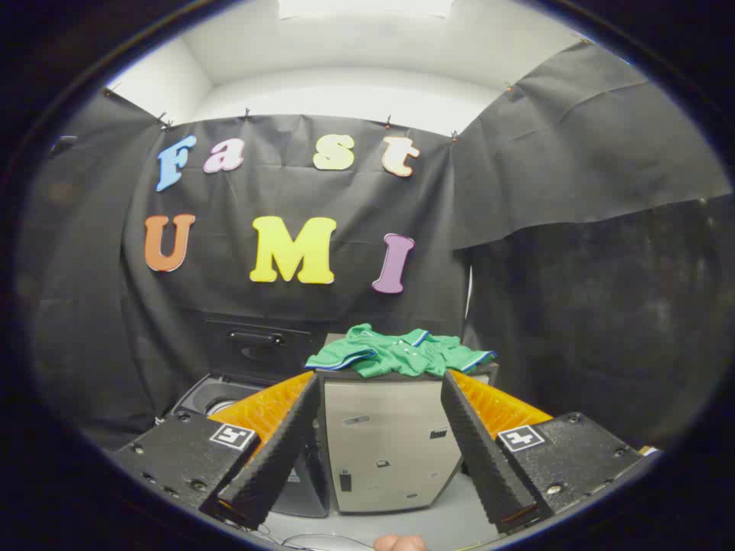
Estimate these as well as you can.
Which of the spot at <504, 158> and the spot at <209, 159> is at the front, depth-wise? the spot at <504, 158>
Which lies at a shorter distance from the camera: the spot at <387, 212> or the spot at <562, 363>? the spot at <562, 363>
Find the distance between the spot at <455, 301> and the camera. roughly 1084mm
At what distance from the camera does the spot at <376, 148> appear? roughly 1032mm
